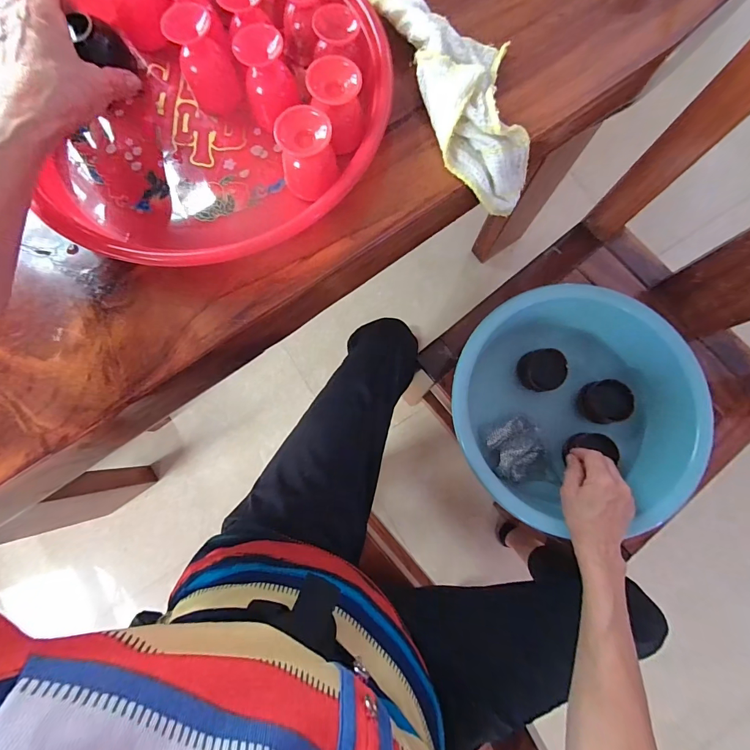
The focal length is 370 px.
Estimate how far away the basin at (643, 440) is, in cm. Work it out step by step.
Edges: (452, 412), (714, 412)
Real size: about 36.3 cm
Size in pixels = 714 - 452 = 262 px
Distance from the camera = focal length * real size / size in pixels = 370 * 36.3 / 262 = 51.3 cm
